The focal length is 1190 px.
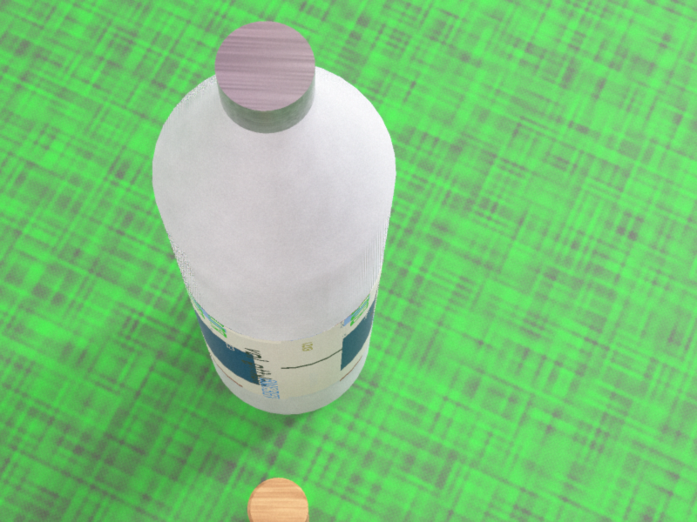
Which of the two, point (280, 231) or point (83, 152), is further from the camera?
point (83, 152)

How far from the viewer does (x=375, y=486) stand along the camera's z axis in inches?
24.56

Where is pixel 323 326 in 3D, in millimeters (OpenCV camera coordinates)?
(-10, 27, 483)

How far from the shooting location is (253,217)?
0.394 m

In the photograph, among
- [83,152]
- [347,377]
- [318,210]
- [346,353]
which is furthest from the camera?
[83,152]

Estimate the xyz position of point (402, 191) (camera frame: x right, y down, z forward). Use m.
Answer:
(0.031, -0.040, 0.678)

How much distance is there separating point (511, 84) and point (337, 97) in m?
0.323

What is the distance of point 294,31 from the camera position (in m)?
0.358

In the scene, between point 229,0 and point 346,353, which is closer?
point 346,353

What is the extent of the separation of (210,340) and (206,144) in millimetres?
180

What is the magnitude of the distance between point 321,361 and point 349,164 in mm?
159

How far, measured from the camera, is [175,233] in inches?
16.44

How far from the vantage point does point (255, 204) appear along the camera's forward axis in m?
0.390

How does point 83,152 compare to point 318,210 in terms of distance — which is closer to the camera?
point 318,210

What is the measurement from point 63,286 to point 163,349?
6.7 centimetres

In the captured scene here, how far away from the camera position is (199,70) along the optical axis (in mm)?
699

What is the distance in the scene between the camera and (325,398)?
0.619 meters

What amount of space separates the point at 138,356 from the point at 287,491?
0.473ft

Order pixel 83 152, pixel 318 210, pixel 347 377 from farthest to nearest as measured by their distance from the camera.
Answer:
pixel 83 152 → pixel 347 377 → pixel 318 210

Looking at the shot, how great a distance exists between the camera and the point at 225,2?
714mm

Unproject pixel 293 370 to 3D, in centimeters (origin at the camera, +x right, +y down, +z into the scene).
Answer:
(-2.5, 5.0, 53.8)

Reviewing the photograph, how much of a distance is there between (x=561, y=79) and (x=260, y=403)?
0.264 metres

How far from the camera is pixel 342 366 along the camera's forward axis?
22.59 inches
